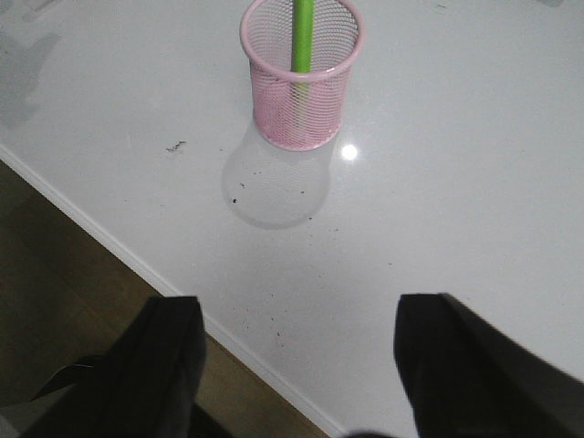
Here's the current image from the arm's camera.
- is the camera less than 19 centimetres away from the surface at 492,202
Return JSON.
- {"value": false}
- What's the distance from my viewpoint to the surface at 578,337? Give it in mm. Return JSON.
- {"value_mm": 331}
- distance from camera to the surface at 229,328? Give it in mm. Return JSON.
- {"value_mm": 330}
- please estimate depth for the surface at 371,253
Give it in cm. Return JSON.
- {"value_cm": 35.6}
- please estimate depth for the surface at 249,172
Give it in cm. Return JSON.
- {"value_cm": 38.6}
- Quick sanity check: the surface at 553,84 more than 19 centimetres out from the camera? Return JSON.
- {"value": true}
